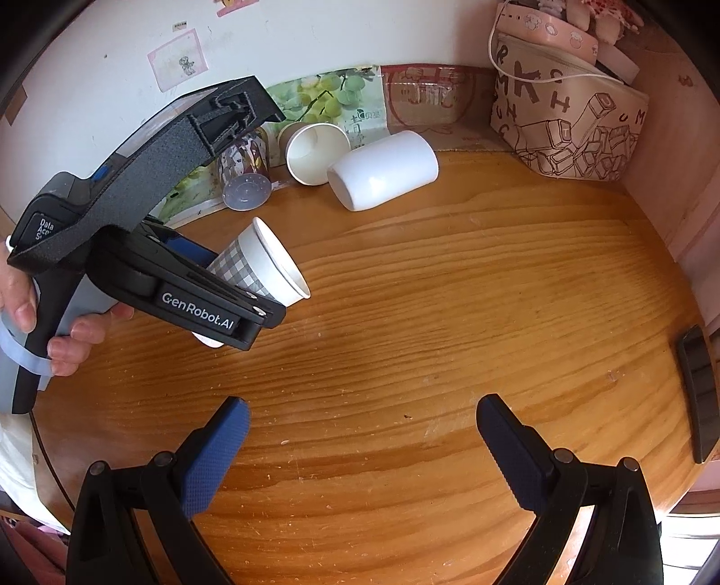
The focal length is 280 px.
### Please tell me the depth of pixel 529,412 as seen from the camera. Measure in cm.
roughly 15.8 centimeters

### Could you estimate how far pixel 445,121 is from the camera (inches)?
roughly 12.3 inches

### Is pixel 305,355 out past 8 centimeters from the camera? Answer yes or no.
yes

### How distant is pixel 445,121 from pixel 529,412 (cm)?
roughly 37.9 centimeters

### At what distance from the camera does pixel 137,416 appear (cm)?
roughly 19.0 centimeters

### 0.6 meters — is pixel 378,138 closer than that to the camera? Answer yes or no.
yes

